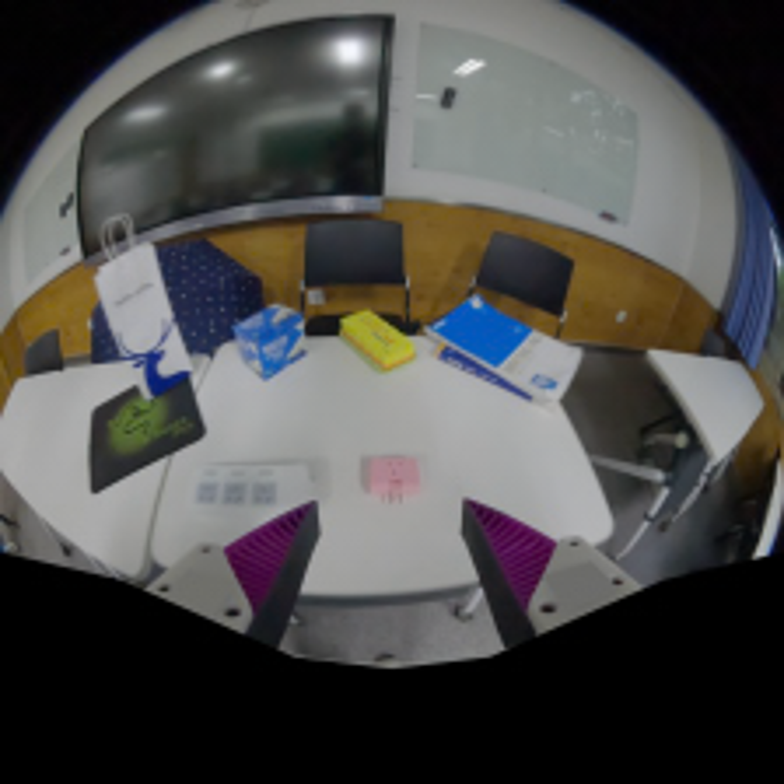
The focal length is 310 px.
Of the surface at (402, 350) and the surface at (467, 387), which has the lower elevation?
The surface at (467, 387).

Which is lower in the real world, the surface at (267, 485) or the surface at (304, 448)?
The surface at (304, 448).

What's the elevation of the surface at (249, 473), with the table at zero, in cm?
Roughly 2.9 cm.

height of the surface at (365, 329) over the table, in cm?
Roughly 4.8 cm.

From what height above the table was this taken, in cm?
Roughly 38.0 cm.

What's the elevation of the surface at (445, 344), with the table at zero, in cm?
Roughly 2.7 cm.

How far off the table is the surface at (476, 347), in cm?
Roughly 3.2 cm.

